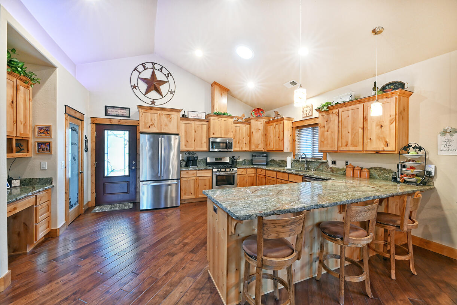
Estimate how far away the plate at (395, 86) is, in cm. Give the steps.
Opposite edges: (379, 88), (408, 84)
True size ≈ 46.7 cm
Size in the image = √((408 - 379)² + (88 - 84)²) = 29 px
Focal length ≈ 180 px
Depth = focal length × true size / size in the image = 180 × 46.7 / 29 = 289.9 cm
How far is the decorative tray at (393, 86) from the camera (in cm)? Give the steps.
Opposite edges: (379, 88), (408, 83)
True size ≈ 46.4 cm
Size in the image = √((408 - 379)² + (88 - 83)²) = 29 px
Depth = focal length × true size / size in the image = 180 × 46.4 / 29 = 288.0 cm
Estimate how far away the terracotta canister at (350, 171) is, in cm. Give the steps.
Opposite edges: (350, 163), (348, 176)
True size ≈ 25.6 cm
Size in the image = √((350 - 348)² + (176 - 163)²) = 13 px
Depth = focal length × true size / size in the image = 180 × 25.6 / 13 = 354.5 cm
